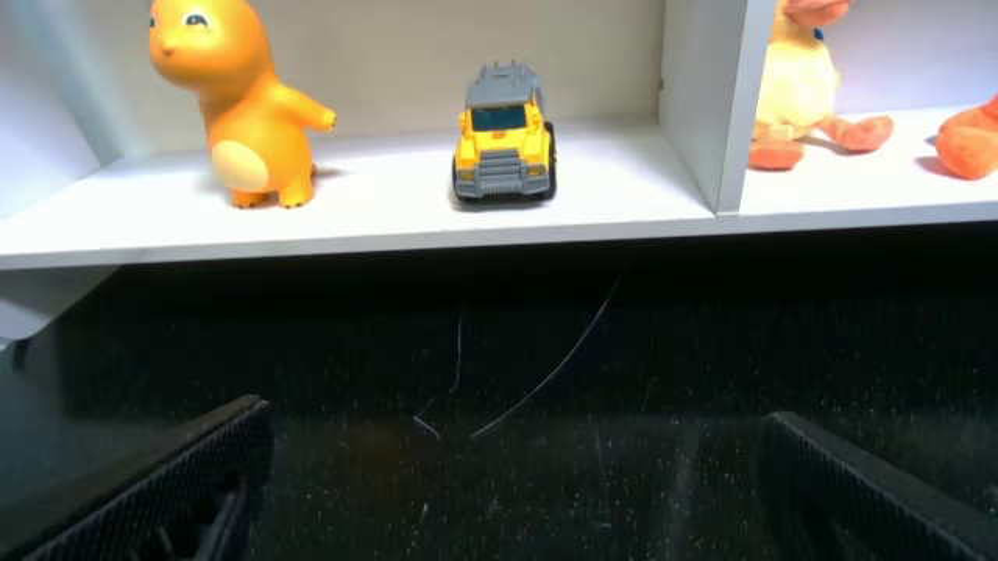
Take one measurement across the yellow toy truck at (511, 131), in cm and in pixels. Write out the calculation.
Actual size ≈ 5.7 cm
Endpoints: (462, 133), (553, 131)
Apparent size = √((553 − 462)² + (133 − 131)²) = 91 px
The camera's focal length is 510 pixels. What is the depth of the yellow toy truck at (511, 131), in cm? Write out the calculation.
Distance = focal length × actual size / apparent size = 510 × 5.7 / 91 = 31.9 cm
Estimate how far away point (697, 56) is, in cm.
30.7
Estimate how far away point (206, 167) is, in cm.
46.0
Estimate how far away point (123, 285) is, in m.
0.476
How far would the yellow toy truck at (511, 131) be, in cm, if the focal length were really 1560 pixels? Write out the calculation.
Distance = focal length × actual size / apparent size = 1560 × 5.7 / 91 = 97.7 cm
